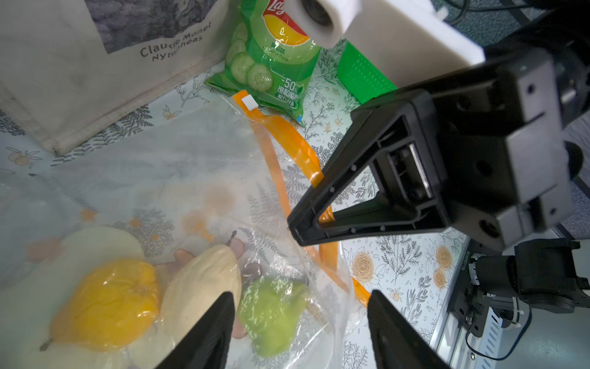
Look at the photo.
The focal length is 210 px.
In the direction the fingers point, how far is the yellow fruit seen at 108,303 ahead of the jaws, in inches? 2.3 inches
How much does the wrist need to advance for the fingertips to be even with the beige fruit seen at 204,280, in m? 0.083 meters
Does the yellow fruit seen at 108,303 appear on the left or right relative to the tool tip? Left
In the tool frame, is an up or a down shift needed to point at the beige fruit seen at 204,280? Down
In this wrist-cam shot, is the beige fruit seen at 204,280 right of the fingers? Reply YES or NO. NO
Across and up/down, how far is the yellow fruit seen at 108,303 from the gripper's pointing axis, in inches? 6.7 inches left / 3.3 inches down
